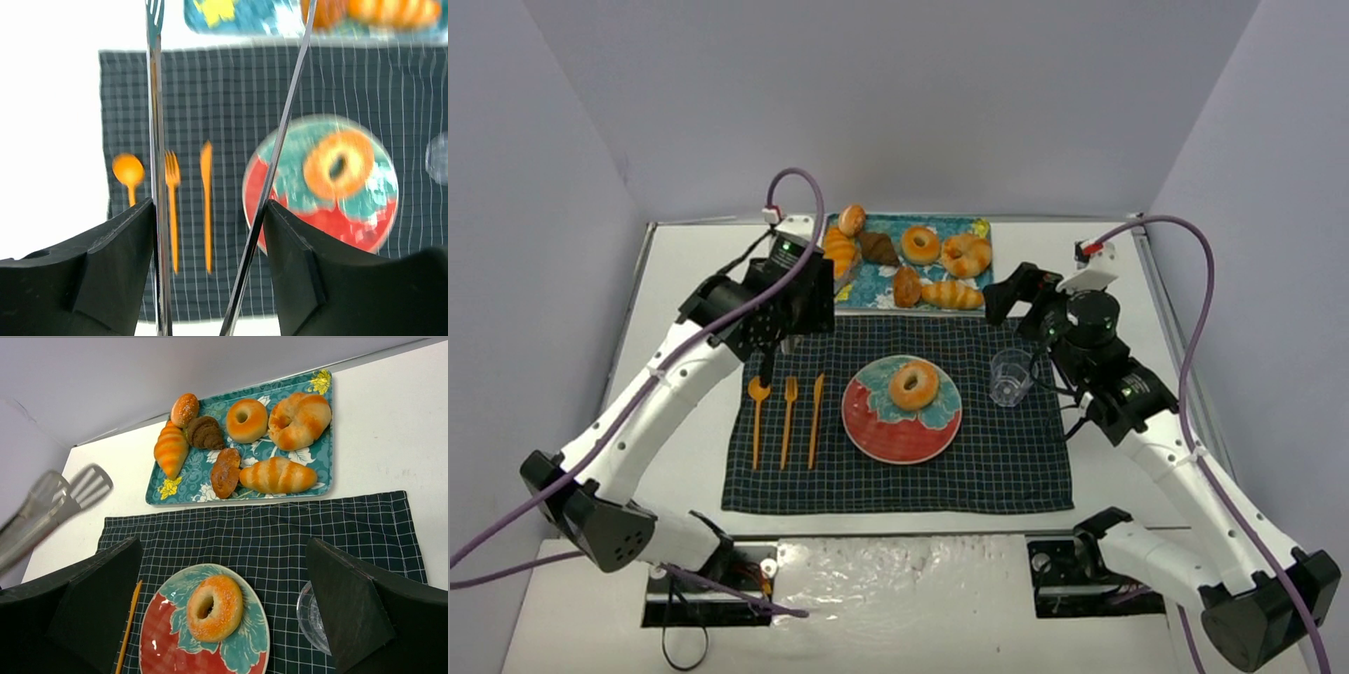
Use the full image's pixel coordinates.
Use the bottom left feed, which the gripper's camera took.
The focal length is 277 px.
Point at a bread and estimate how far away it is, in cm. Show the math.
Position in the image: (214, 607)
Edges: (215, 575), (215, 642)
Span in pixels = 642 - 575 = 67 px
Real span ≈ 9.0 cm
Depth = focal length * real span / span in pixels = 277 * 9.0 / 67 = 37.2 cm
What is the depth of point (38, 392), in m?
0.702
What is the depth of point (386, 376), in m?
0.466
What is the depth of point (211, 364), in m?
0.584
